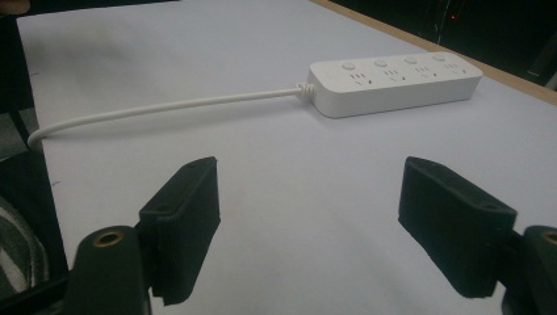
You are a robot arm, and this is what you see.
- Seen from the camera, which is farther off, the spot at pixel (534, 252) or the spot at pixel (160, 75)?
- The spot at pixel (160, 75)
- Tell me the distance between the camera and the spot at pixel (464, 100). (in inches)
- 13.6 in
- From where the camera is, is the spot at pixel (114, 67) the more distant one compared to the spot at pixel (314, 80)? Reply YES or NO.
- YES
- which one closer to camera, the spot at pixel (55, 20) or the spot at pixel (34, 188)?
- The spot at pixel (34, 188)
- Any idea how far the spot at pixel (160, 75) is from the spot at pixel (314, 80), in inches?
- 7.3 in
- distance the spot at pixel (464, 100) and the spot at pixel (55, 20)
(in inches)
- 23.6 in
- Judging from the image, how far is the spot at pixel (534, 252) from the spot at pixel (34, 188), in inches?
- 13.9 in
